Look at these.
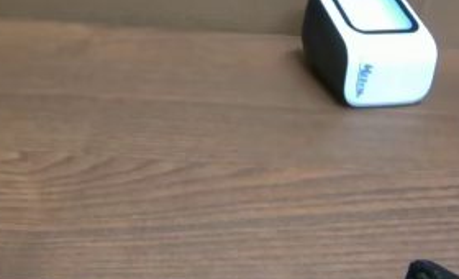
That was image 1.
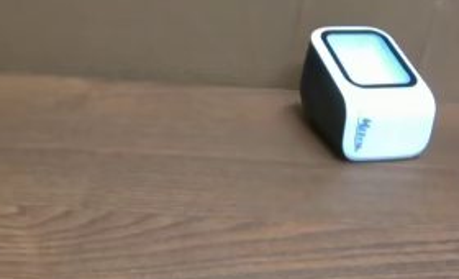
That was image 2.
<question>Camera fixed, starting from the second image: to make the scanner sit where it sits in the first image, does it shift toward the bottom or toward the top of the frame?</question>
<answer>toward the top</answer>
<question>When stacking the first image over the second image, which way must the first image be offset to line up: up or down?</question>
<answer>down</answer>
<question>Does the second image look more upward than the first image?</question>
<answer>yes</answer>
